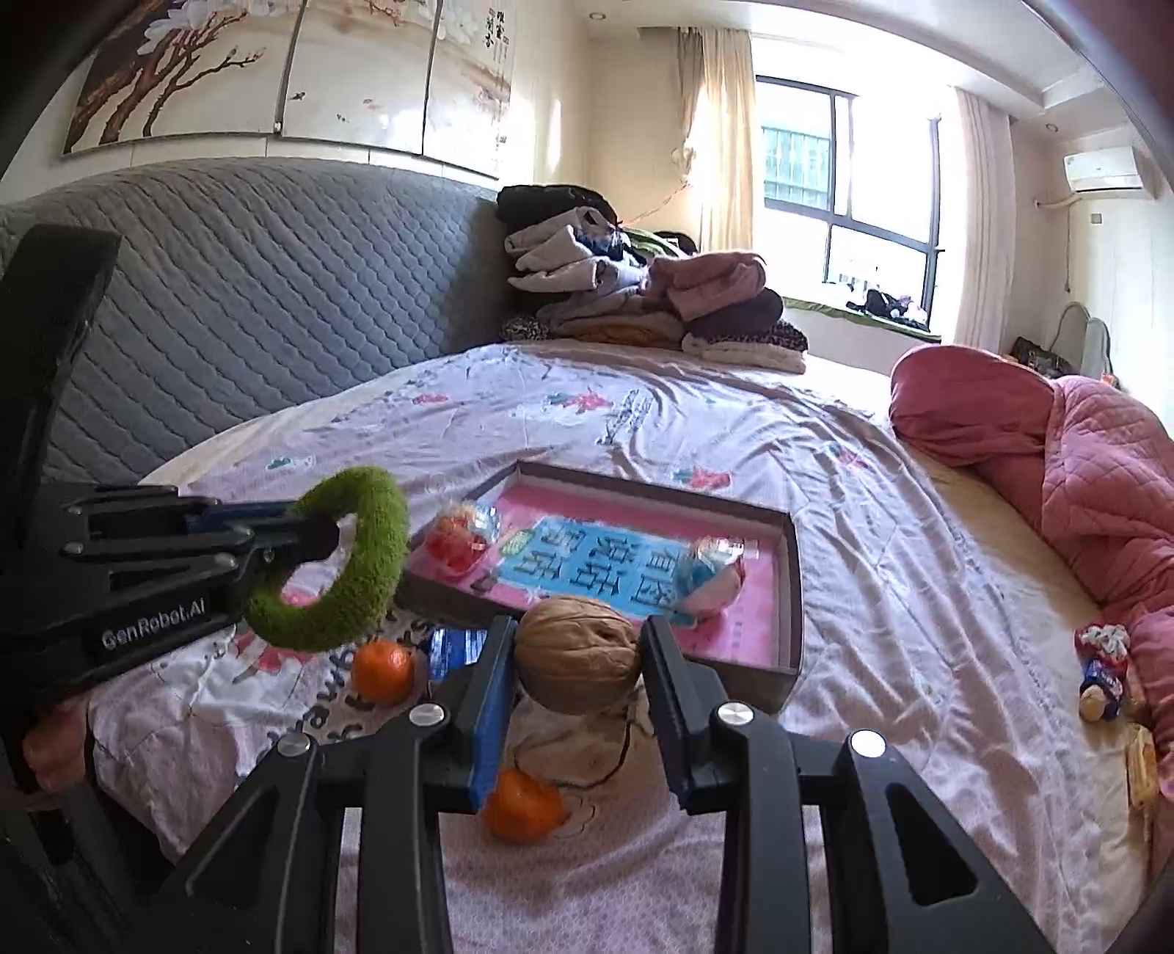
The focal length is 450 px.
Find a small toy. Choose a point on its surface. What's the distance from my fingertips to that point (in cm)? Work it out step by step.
Where the fingertips would meet: at (586, 637), depth ≈ 12.9 cm
Small toy: at (711, 571), depth ≈ 29.7 cm
Forward = object depth − fingertip depth = 29.7 − 12.9 = 16.8 cm
Right of the fingertips ≈ 8.6 cm
Down from the fingertips ≈ 0.3 cm
Distance = √(forward² + right² + down²) = √(16.8² + 8.6² + 0.3²) = 18.9 cm
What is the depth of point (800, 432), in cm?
67.7
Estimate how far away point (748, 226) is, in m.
2.108
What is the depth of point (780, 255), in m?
2.756
